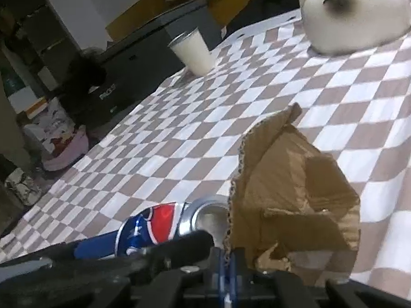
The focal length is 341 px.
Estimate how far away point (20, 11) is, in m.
1.855
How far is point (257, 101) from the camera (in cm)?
46.9
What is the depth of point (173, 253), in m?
0.176
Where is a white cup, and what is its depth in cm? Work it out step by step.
Position in the image: (192, 50)
Edges: (181, 61), (207, 46)
Size in pixels = √((207 − 181)² + (61 − 46)²) = 30 px
Actual size ≈ 6.8 cm
Distance = focal length × actual size ÷ size in pixels = 341 × 6.8 ÷ 30 = 77.3 cm
